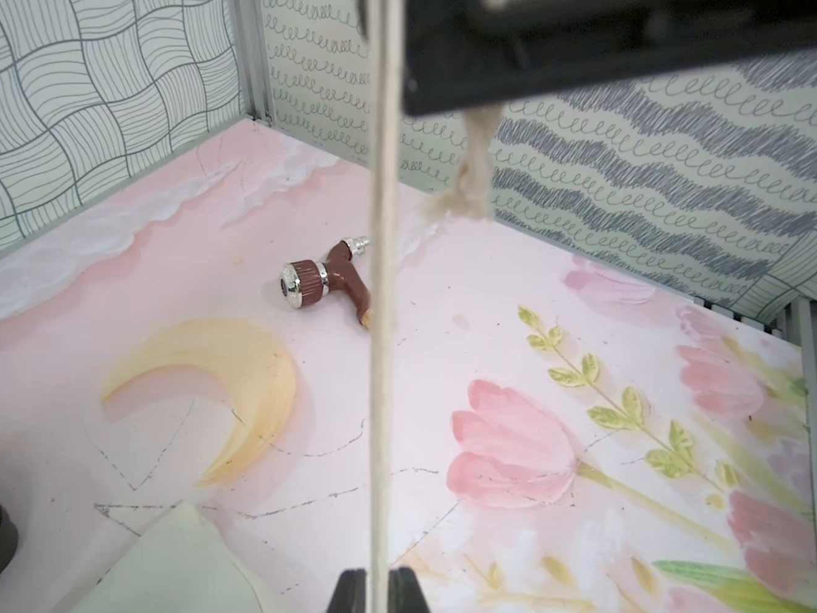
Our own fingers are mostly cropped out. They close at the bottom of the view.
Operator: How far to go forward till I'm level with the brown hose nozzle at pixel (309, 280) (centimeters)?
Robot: I'd say 29.5 centimetres.
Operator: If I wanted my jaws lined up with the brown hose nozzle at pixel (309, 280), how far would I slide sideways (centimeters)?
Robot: Close to 6.0 centimetres left.
